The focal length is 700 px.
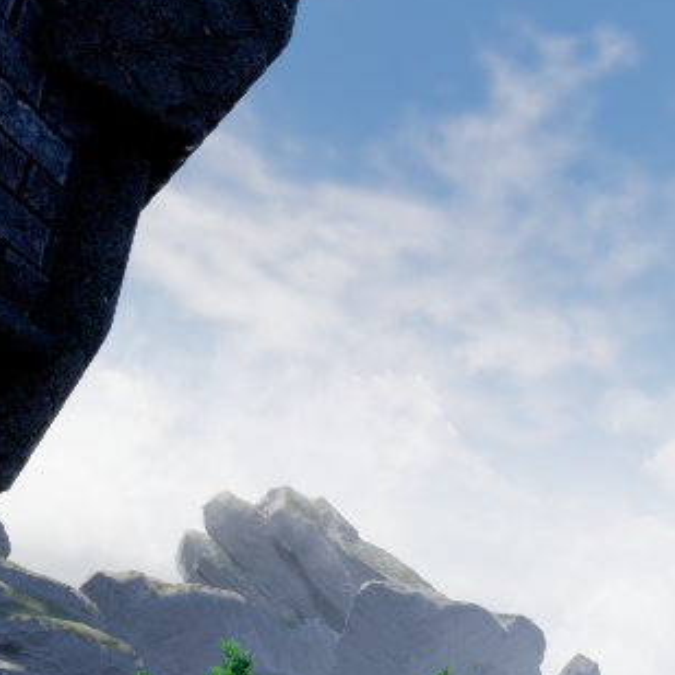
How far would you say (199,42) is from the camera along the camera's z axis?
2.99 metres

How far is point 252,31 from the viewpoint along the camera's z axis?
10.2ft

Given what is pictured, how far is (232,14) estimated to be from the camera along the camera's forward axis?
3.09 m

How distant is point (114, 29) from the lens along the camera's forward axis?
2.83 metres

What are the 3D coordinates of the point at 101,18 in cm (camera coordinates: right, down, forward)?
(-72, -101, 282)

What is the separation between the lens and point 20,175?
103 inches

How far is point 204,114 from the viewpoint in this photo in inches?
115

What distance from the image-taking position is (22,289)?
2.62 meters

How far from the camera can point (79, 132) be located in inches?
114

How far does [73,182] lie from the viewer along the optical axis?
286cm

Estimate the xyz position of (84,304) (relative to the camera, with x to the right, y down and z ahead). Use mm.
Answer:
(-841, -67, 2774)

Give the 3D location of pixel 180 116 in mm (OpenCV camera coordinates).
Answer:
(-502, -733, 2870)
